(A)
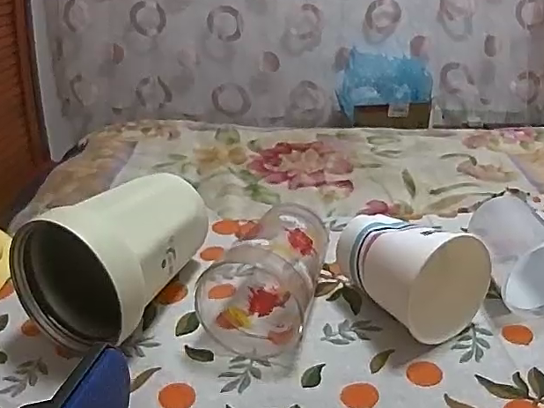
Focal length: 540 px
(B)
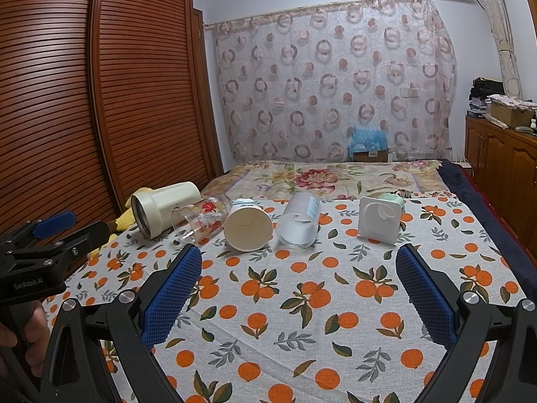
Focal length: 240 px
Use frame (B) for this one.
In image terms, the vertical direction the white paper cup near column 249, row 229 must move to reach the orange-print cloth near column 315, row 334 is down.
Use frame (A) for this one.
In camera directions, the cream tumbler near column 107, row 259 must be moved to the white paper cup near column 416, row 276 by 16.7 centimetres right, 1.0 centimetres down and 2.3 centimetres forward.
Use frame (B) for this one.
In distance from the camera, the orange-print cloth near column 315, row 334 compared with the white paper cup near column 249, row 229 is closer.
